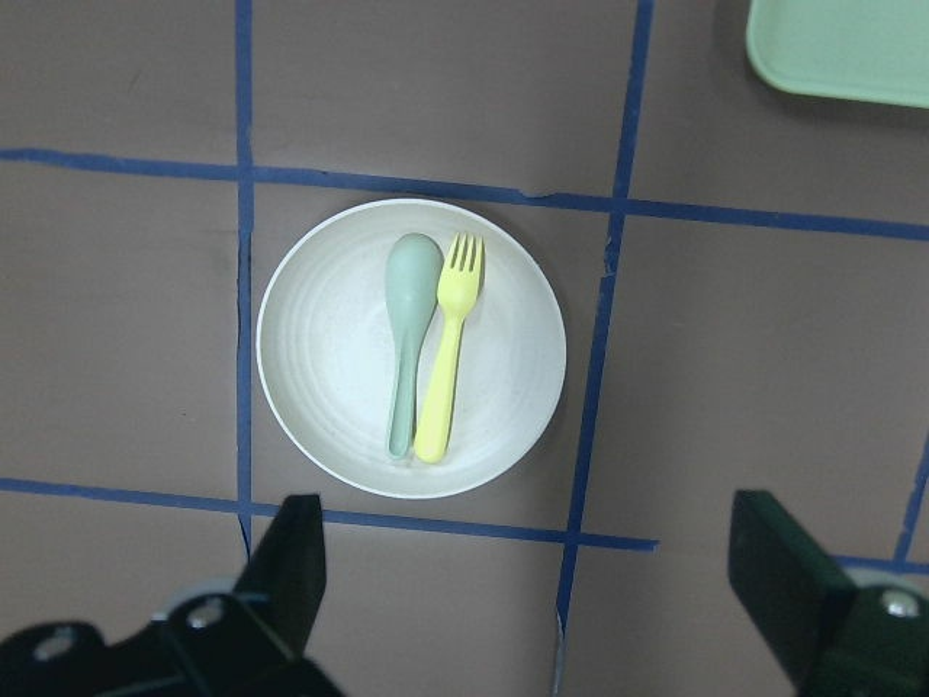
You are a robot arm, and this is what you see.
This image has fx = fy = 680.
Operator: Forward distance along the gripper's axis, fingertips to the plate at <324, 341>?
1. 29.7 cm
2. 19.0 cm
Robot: 1. 29.7 cm
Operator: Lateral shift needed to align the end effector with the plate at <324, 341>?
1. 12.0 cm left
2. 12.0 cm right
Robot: 1. 12.0 cm left
